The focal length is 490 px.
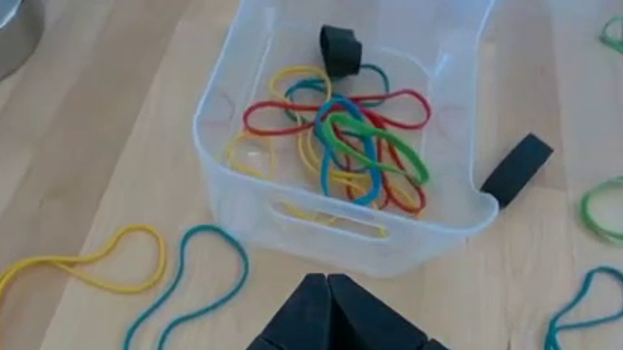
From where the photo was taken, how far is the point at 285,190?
0.205m

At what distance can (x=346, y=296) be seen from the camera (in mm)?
91

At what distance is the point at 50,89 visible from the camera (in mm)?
301

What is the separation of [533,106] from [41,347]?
353 mm

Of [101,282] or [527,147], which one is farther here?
[527,147]

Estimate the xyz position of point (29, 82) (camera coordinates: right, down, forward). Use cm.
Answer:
(-18.1, -6.0, 30.1)

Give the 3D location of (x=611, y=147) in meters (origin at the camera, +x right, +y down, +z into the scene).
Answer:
(0.209, -0.019, 0.364)

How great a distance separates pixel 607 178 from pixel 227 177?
0.273 meters

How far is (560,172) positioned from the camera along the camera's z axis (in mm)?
343

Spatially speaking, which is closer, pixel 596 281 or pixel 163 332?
pixel 163 332

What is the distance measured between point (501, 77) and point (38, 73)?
32.5 centimetres

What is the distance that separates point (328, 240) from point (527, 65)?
24.1cm

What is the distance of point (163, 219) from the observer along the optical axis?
270mm

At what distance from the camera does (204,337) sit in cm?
24.1

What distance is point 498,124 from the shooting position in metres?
0.356

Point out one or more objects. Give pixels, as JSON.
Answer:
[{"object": "bin", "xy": [352, 222]}]

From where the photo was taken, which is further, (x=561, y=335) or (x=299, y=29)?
(x=299, y=29)

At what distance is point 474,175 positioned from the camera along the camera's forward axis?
0.328 metres
